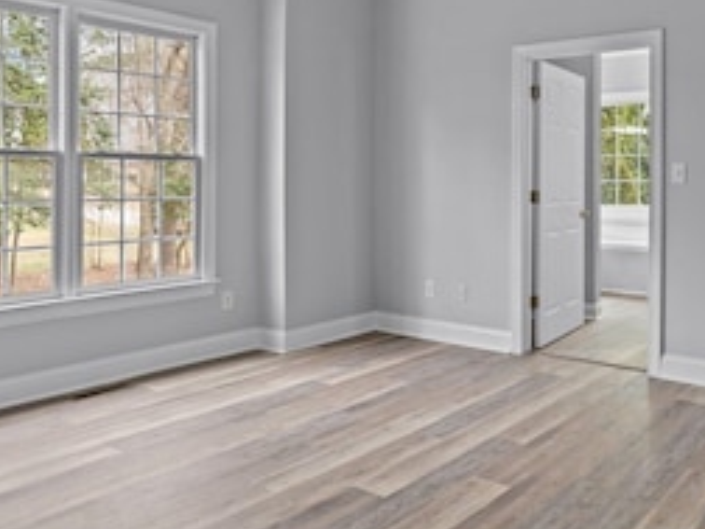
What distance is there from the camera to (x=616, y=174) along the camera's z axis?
7.45 meters

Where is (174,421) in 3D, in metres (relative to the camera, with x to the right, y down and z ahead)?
(-0.80, 0.73, 3.97)

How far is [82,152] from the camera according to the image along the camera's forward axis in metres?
4.54

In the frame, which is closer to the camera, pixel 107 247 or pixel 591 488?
pixel 591 488

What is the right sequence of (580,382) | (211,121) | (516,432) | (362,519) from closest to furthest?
(362,519), (516,432), (580,382), (211,121)

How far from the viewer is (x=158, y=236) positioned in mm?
4967

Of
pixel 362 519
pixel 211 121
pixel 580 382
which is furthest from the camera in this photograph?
pixel 211 121

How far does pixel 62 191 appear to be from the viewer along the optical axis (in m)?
4.50

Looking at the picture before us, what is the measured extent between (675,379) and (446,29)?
9.34ft

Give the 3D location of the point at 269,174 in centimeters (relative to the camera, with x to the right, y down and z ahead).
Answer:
(-51, -64, 525)

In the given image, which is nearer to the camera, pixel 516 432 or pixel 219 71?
pixel 516 432

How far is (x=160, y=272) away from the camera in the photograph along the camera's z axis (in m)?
5.02

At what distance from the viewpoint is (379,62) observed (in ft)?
18.3

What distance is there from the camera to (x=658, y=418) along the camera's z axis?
3.56 meters

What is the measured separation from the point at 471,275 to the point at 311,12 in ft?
7.12

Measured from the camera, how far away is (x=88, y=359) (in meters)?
4.65

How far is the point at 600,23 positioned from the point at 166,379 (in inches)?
133

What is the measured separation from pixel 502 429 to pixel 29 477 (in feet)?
6.45

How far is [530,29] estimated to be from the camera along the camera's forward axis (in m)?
4.61

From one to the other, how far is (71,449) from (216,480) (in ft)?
2.70

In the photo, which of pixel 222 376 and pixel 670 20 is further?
pixel 222 376

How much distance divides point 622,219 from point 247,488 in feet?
18.0

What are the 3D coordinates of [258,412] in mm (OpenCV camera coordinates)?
(-415, 723, 4019)
